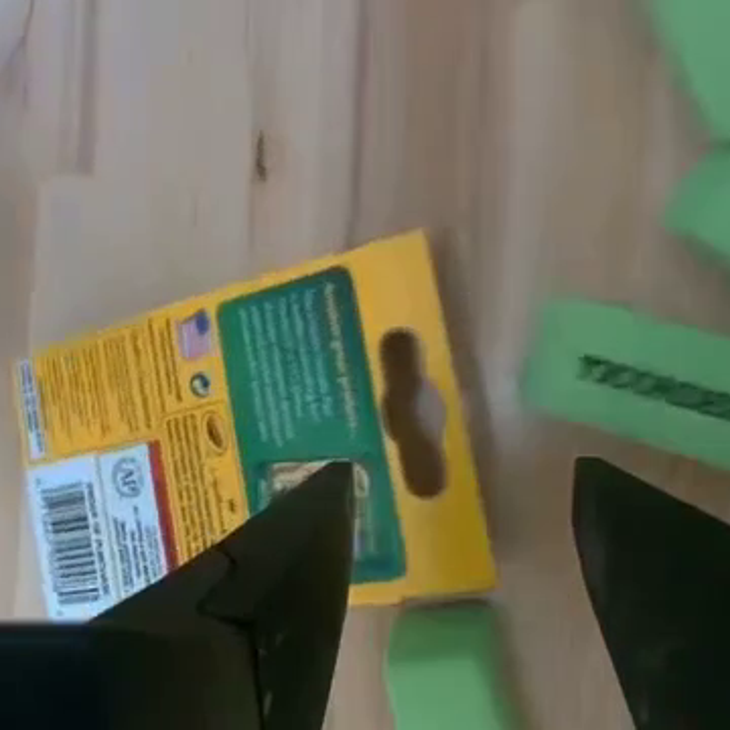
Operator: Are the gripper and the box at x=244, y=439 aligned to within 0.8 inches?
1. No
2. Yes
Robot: 1
